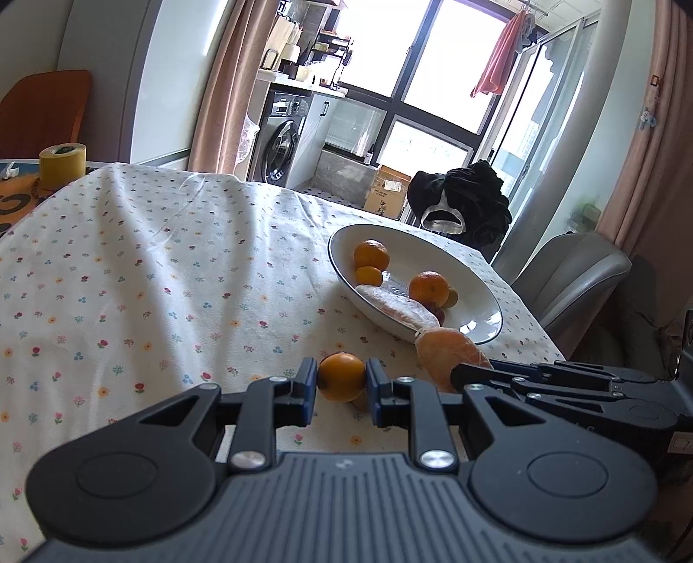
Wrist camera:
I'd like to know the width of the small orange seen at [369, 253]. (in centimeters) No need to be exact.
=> approx. 4 cm
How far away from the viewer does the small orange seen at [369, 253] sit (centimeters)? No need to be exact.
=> approx. 35 cm
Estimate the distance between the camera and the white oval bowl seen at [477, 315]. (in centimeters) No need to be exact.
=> approx. 35 cm
